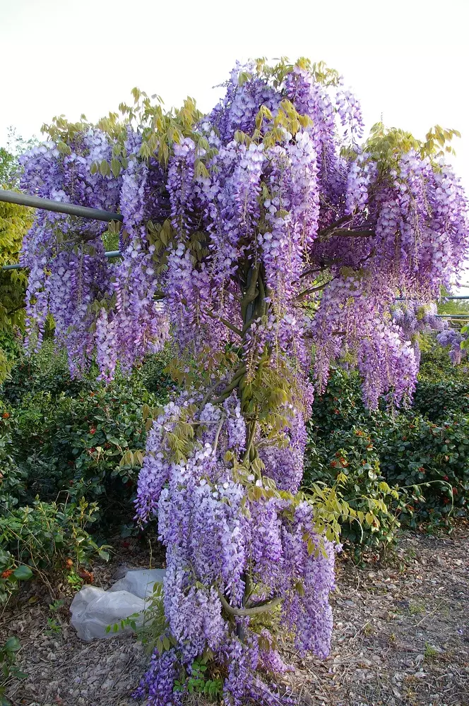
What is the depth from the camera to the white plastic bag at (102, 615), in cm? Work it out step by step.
Edge pixels: (69, 608), (144, 608)
Physical size across the view ≈ 38.4 cm
Apparent size = 144 − 69 = 75 px
Focal length ≈ 520 px
Distance = focal length × physical size / apparent size = 520 × 38.4 / 75 = 266.2 cm
